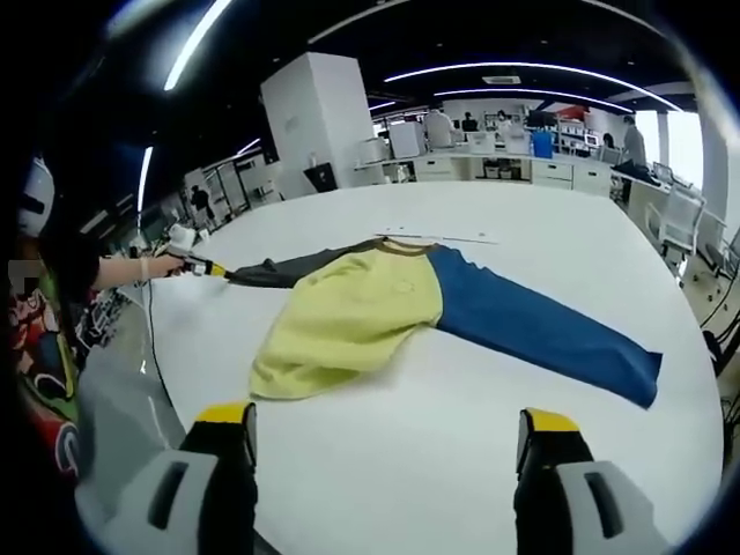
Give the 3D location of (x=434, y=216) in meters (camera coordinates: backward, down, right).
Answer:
(-0.631, -0.210, 0.139)

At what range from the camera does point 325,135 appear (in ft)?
7.628

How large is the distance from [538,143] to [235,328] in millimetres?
2547

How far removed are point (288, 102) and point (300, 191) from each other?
1.290 metres

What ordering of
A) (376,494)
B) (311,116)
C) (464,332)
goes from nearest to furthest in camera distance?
1. (376,494)
2. (464,332)
3. (311,116)

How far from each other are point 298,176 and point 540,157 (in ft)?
9.189

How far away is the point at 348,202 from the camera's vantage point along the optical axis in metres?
0.974

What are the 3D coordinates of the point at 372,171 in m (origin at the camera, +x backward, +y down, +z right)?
(-2.988, -1.644, -0.138)

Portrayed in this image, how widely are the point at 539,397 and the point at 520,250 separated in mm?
308

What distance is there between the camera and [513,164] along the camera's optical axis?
140.75 inches

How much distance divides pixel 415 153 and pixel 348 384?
2510mm

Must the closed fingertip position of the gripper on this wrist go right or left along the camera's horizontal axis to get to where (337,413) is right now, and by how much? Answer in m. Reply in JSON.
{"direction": "left", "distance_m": 0.058}

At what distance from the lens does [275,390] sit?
254mm

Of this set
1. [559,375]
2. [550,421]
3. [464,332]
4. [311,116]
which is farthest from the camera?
[311,116]

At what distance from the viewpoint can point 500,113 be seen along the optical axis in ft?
13.786

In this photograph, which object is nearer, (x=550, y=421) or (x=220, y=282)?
(x=550, y=421)

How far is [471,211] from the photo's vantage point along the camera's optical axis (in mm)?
623

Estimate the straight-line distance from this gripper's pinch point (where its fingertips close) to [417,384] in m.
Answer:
0.117

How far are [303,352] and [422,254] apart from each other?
0.927ft

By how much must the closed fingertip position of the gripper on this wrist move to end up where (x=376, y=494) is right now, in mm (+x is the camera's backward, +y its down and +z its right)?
(-21, 108, -17)

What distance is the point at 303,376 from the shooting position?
255 millimetres

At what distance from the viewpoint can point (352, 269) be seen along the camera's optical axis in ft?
1.487

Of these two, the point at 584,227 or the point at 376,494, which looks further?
the point at 584,227

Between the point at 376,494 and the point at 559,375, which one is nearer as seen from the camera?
the point at 376,494

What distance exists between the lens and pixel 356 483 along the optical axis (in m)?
0.159

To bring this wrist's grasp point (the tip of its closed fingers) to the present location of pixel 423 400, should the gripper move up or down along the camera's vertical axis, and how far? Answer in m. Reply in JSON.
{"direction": "down", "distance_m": 0.049}

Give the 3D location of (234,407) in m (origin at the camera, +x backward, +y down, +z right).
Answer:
(-0.087, 0.052, -0.068)
